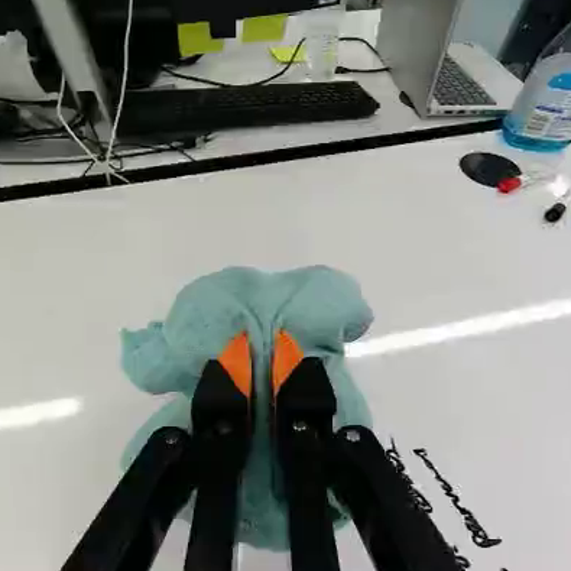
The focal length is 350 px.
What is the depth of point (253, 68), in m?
0.731
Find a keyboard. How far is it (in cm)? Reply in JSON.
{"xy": [246, 106], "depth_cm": 57.4}
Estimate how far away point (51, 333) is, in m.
0.359
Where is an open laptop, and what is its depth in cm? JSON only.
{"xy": [430, 31], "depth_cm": 54.1}
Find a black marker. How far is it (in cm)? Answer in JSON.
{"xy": [557, 211], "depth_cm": 45.3}
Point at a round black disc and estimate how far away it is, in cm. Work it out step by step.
Position in the image: (490, 169)
Edges: (461, 158), (506, 177)
Size in pixels = √((506 − 461)² + (177 − 158)²) = 49 px
Actual size ≈ 7.0 cm
Depth = focal length × actual size / size in pixels = 350 × 7.0 / 49 = 50.0 cm
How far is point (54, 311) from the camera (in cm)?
37.5
